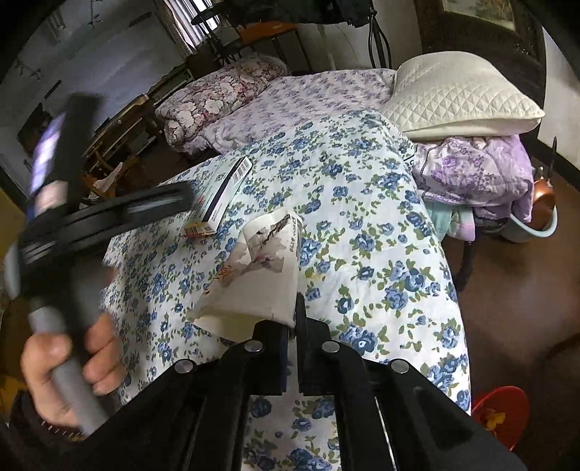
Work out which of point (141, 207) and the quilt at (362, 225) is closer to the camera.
point (141, 207)
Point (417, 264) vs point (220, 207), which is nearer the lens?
point (417, 264)
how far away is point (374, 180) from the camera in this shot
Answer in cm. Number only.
18.0
